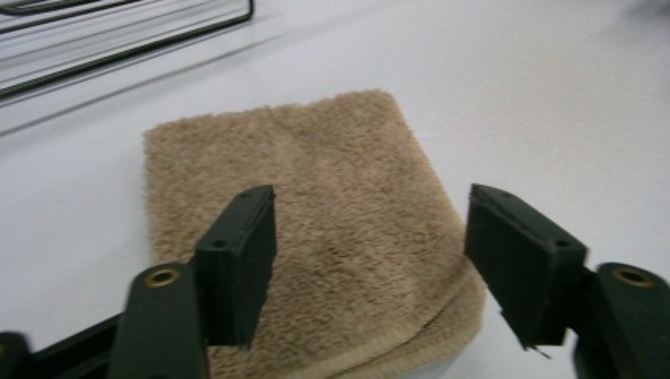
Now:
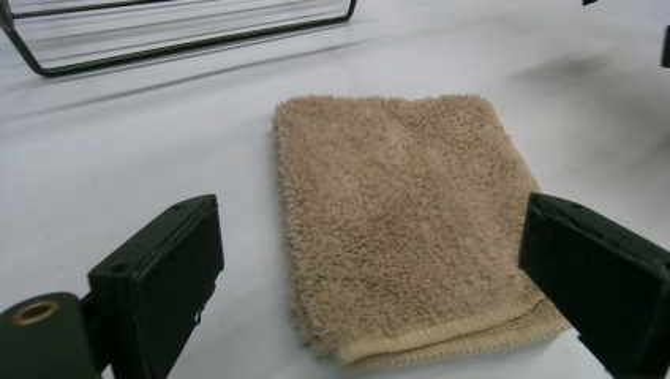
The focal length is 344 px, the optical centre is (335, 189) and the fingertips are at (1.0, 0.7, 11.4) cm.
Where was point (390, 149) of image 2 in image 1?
[274, 166]
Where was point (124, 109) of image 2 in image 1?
out of view
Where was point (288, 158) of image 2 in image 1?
[148, 197]
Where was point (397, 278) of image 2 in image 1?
[265, 318]
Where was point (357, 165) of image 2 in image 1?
[235, 190]
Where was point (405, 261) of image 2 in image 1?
[277, 296]
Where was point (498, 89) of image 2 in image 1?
[415, 74]
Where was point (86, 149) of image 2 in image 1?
out of view
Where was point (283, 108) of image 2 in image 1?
[147, 138]
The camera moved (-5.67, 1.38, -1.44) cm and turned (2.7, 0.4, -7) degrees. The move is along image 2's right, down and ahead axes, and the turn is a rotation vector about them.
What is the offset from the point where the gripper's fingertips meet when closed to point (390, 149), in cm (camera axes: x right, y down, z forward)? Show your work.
In image 1: (274, 166)
Lens distortion: small
Without the rotation = (274, 166) rotated by (-2.7, -0.4, 7) degrees = (274, 175)
Disparity in x = 274 - 390 = -116 px
Pixels from centre = 274 - 335 = -61 px
Depth = (focal length * move right - pixels from centre * move ahead) / disparity = (344 * (-5.67) - (-61) * (-1.44)) / (-116) = (-1950.48 - 87.84) / (-116) = -2038.32 / (-116) = 17.6 cm
Right of the camera = (x - centre x) * depth / focal length = (390 - 335) * 17.6 / 344 = 2.8 cm
Down from the camera = (y - centre y) * depth / focal length = (149 - 189) * 17.6 / 344 = -2.0 cm
From the fingertips = (right, down, depth) - fingertips = (2.8, -2.0, 17.6) - (1.0, 0.7, 11.4) = (1.8, -2.7, 6.2) cm
If I closed now, would that point be between the fingertips? no
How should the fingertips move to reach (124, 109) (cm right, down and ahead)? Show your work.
In image 1: out of view, so can't triangulate
Estimated depth ≈ 17.8 cm
Right of the camera ≈ -11.1 cm
Down from the camera ≈ -4.2 cm
From the fingertips = (right, down, depth) - fingertips = (-11.1, -4.2, 17.8) - (1.0, 0.7, 11.4) = (-12.1, -4.9, 6.4) cm
If I closed now, would that point be between the fingertips? no
